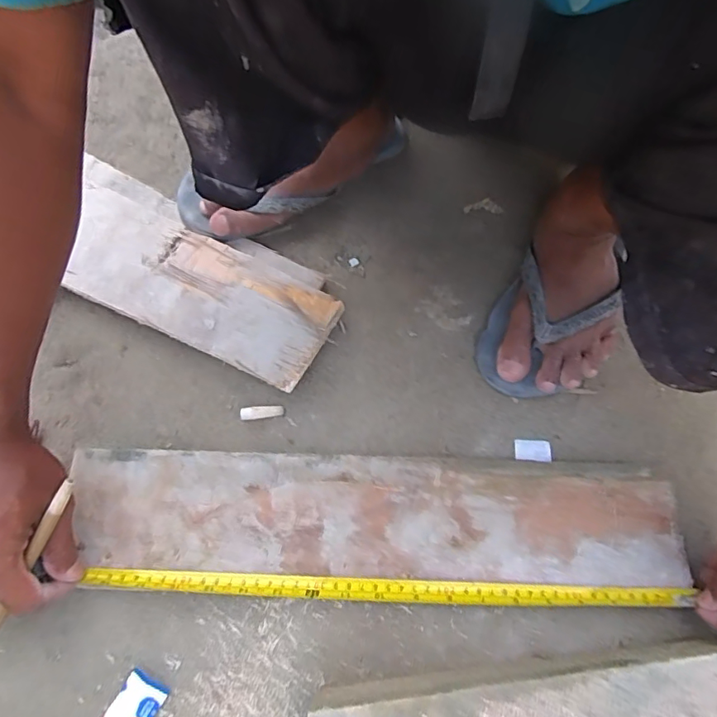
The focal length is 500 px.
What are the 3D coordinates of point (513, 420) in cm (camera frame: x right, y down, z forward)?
(14.1, 5.5, 44.3)

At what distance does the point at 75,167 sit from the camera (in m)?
0.318

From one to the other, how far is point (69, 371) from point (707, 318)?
500mm

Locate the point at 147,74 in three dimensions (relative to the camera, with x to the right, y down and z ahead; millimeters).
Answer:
(-241, -328, 571)

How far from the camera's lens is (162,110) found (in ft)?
1.845

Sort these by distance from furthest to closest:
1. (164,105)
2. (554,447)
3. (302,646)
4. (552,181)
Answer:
(164,105) > (552,181) > (554,447) > (302,646)

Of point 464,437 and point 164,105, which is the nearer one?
point 464,437

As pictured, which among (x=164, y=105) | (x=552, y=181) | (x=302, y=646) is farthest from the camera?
(x=164, y=105)

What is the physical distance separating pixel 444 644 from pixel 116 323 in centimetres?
39.7

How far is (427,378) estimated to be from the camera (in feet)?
1.516

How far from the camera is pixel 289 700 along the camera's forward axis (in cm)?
38.4

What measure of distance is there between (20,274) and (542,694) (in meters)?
0.423

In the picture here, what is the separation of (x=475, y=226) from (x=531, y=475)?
262 mm

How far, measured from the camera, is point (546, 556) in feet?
1.308

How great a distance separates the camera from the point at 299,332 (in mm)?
452

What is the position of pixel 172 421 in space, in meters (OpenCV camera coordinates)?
(-0.163, 0.054, 0.461)

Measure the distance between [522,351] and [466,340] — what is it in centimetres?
5.7

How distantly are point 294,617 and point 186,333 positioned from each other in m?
0.250

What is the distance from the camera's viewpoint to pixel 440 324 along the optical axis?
0.475m

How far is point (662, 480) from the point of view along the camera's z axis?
1.344 ft

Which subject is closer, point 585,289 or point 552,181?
point 585,289

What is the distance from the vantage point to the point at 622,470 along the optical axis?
41.4cm

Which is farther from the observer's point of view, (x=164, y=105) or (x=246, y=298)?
(x=164, y=105)
